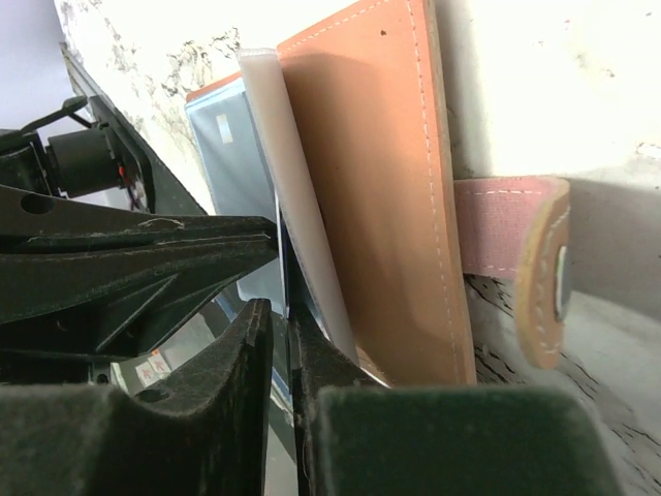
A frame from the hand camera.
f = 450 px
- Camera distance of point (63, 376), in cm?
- Roughly 15.8 centimetres from the viewpoint.
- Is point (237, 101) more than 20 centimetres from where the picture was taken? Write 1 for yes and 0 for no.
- 0
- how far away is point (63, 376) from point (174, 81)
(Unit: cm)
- Somewhere around 16.8 centimetres.
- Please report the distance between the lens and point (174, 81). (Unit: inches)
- I'd estimate 9.7 inches.
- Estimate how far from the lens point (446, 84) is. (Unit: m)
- Roughly 0.096 metres.
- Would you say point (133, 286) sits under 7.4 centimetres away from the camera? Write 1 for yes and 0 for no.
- 0
